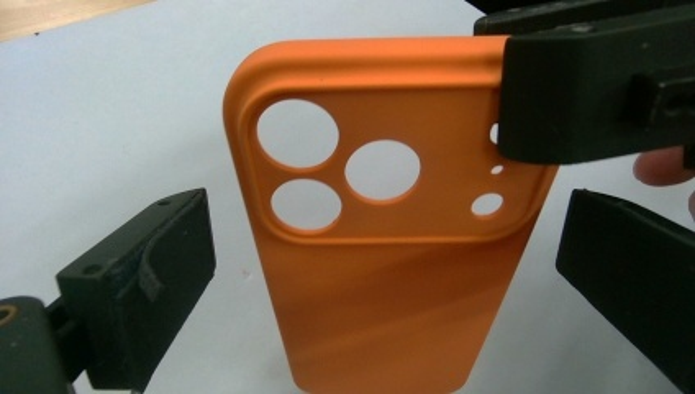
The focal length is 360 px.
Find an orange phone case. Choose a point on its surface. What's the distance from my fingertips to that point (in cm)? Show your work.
Where the fingertips would meet: pixel (379, 217), depth ≈ 11.2 cm
Orange phone case: pixel (389, 281), depth ≈ 10.1 cm
Forward = object depth - fingertip depth = 10.1 - 11.2 = -1.1 cm
Right of the fingertips ≈ 0.2 cm
Down from the fingertips ≈ 1.8 cm
Total distance = sqrt(forward^2 + right^2 + down^2) = sqrt((-1.1)^2 + 0.2^2 + 1.8^2) = 2.1 cm
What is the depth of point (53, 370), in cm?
4.7
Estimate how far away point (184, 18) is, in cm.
30.9
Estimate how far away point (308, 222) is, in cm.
22.9
